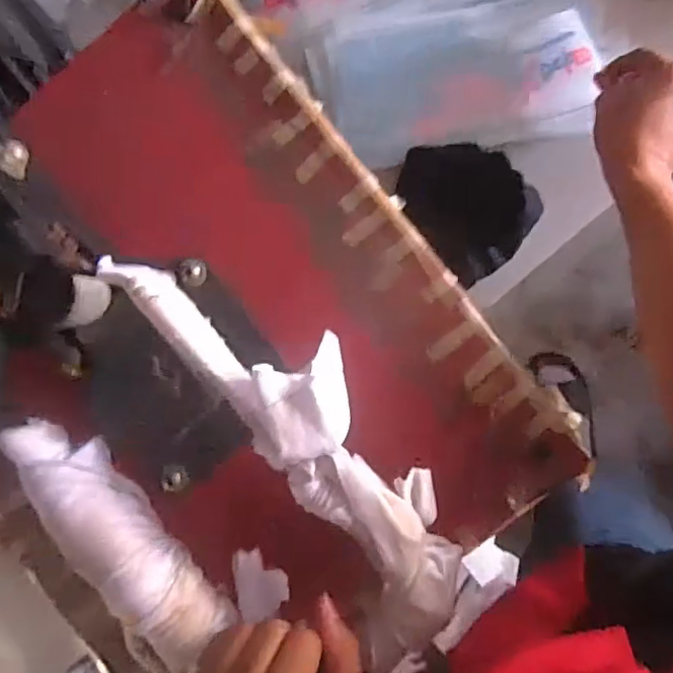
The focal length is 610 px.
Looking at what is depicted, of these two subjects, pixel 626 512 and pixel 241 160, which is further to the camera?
pixel 626 512

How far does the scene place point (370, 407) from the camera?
453 mm

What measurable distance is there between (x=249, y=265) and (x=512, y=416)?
224 millimetres

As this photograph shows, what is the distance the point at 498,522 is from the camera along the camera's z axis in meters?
0.44

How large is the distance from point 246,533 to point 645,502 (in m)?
0.40

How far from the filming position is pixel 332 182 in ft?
1.43

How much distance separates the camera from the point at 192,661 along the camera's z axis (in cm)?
36.8

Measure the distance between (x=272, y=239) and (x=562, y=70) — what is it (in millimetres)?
316

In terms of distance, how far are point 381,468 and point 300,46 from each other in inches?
16.14

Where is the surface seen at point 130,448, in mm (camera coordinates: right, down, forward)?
(-149, 81, 470)

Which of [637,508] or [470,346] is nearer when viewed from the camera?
[470,346]

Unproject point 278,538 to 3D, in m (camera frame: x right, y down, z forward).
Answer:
(-0.041, 0.148, 0.464)

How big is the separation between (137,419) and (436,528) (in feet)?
0.76

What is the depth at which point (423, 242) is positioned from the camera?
43.6 cm

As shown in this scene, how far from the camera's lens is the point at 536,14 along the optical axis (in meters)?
0.53

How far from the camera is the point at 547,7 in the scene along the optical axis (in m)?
0.52

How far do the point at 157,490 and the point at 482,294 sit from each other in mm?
327

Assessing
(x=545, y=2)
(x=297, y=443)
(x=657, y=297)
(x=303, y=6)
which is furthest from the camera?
(x=303, y=6)

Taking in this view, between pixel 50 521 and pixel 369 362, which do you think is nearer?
pixel 50 521

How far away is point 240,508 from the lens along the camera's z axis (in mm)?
458

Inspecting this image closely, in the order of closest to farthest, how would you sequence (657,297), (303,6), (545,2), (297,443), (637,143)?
1. (297,443)
2. (657,297)
3. (637,143)
4. (545,2)
5. (303,6)

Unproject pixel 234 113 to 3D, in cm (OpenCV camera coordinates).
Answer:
(-7.3, -16.3, 44.5)

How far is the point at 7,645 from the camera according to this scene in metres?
0.62
